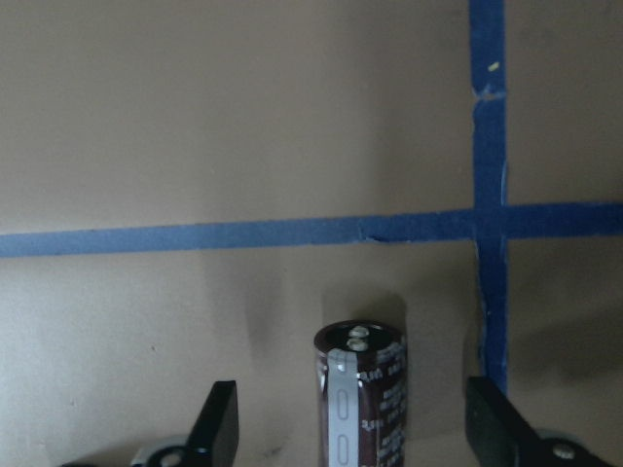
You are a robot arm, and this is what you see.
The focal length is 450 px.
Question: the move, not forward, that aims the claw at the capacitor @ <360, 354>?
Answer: Right: 0.002 m, up: 0.023 m

